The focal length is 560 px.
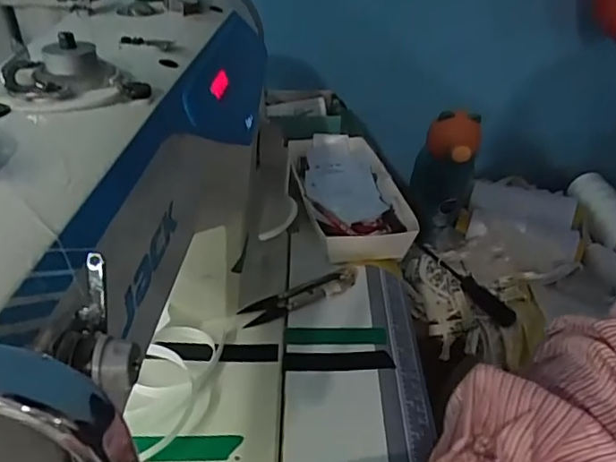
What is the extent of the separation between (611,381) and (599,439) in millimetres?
47

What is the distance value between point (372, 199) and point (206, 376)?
26.2 cm

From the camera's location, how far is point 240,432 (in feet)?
1.185

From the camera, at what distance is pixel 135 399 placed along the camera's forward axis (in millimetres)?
377

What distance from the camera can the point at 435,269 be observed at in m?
0.785

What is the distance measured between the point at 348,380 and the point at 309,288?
0.322 feet

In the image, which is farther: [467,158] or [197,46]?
[467,158]

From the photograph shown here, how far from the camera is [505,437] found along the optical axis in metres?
0.282

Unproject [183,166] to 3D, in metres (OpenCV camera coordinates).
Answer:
(-0.061, -0.031, 0.280)

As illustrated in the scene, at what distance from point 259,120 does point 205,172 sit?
17.2 cm

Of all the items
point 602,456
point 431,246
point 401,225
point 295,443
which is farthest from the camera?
point 431,246

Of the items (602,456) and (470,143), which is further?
(470,143)

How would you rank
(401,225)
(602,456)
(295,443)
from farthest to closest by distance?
(401,225)
(295,443)
(602,456)

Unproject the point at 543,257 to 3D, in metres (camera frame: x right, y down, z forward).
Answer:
(0.328, 0.037, 0.764)

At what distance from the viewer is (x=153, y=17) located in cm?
34.3

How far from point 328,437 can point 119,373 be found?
243mm

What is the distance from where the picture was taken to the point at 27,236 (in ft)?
0.511

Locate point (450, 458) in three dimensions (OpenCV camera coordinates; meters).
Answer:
(0.073, 0.117, 0.284)

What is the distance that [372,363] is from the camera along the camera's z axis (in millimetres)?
410

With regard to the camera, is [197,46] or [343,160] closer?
[197,46]

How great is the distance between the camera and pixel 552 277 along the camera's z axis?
73.5 centimetres

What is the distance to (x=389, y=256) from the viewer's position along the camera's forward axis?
520 millimetres

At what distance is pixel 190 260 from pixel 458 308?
1.455ft
